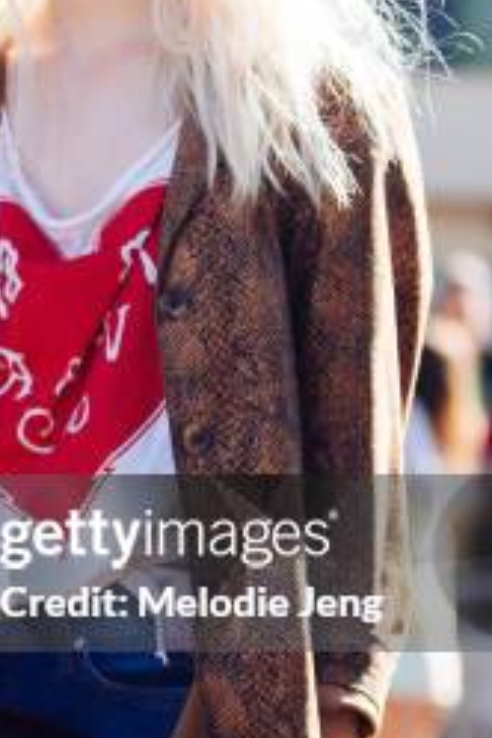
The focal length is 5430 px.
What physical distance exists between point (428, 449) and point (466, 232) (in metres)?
37.8

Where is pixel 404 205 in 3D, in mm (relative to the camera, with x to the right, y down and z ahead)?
(122, -126, 4189)

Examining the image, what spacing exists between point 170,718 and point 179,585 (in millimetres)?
97

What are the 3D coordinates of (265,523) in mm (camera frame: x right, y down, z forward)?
(14, 111, 3920)

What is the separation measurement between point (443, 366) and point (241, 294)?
12499 millimetres

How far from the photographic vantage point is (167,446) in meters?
4.01

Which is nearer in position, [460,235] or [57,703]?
[57,703]

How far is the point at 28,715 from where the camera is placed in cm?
398

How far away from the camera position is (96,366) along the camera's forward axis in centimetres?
405

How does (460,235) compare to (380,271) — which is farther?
(460,235)

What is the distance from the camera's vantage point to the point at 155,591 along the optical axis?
3.97m

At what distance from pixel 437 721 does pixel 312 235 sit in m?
11.7

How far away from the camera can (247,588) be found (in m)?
3.89

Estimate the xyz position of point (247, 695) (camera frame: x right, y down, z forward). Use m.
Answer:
(0.00, 0.23, 3.83)

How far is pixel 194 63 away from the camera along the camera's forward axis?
164 inches

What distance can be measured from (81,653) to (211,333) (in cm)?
25

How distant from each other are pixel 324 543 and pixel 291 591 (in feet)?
0.28

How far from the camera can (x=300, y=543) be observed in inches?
154

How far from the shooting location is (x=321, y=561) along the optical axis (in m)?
3.98

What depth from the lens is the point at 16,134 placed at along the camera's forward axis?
4301mm

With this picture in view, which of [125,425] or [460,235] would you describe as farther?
[460,235]
